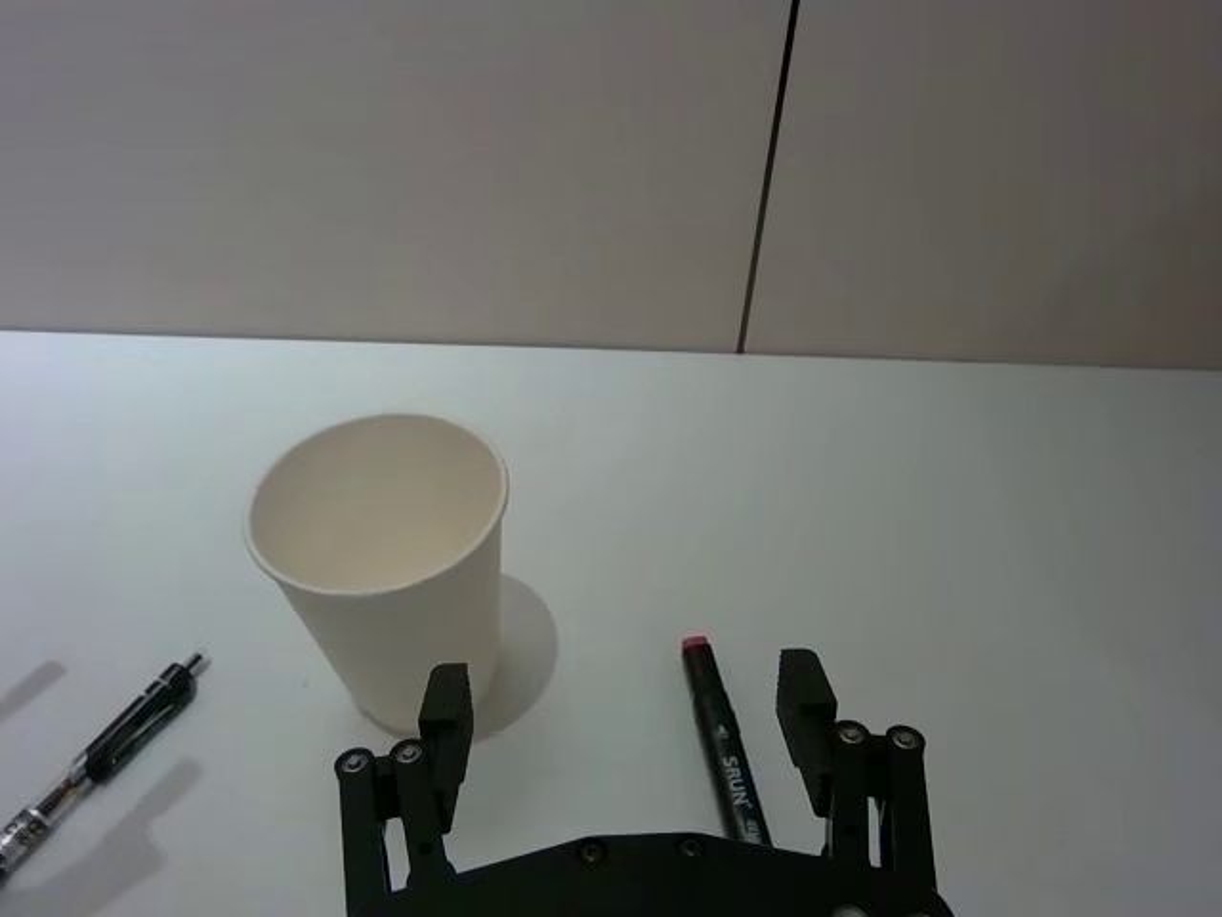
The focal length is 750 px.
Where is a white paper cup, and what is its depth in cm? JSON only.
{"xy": [380, 554], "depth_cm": 31.8}
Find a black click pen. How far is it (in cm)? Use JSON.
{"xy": [96, 765], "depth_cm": 29.9}
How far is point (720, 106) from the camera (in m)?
0.41
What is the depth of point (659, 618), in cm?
36.6
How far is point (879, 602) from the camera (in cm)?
37.4
